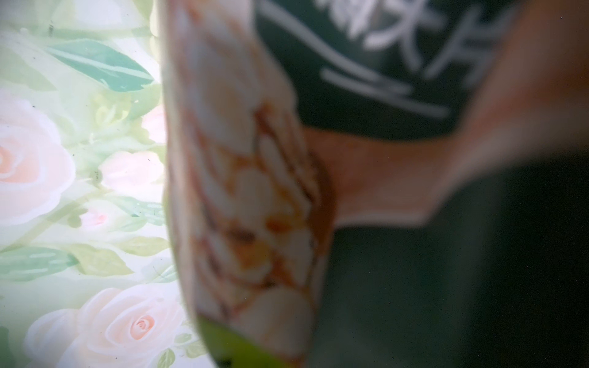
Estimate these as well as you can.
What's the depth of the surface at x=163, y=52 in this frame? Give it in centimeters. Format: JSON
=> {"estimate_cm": 16.5}
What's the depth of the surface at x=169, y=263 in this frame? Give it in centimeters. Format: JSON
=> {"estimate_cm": 24.1}
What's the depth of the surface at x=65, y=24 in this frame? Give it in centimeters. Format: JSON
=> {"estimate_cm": 13.1}
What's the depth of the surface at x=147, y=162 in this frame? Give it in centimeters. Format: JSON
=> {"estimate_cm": 18.9}
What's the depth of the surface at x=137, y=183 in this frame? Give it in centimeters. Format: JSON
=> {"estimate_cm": 19.0}
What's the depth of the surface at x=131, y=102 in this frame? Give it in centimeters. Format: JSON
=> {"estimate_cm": 16.6}
